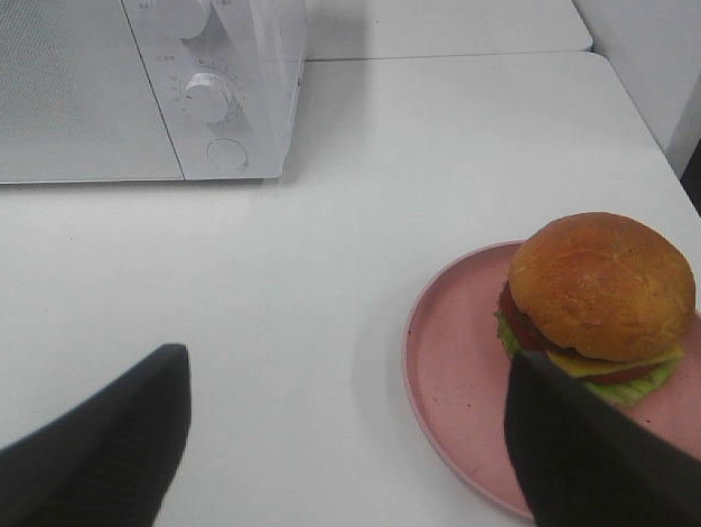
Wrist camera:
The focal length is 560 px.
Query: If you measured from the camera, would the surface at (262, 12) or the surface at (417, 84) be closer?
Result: I'd say the surface at (262, 12).
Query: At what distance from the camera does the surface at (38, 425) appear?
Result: Somewhere near 0.383 metres.
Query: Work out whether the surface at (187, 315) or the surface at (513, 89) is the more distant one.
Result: The surface at (513, 89), I'd say.
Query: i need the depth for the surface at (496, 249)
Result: The camera is 0.438 metres from the surface at (496, 249).
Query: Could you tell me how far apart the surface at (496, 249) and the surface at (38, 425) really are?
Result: Close to 0.347 metres.
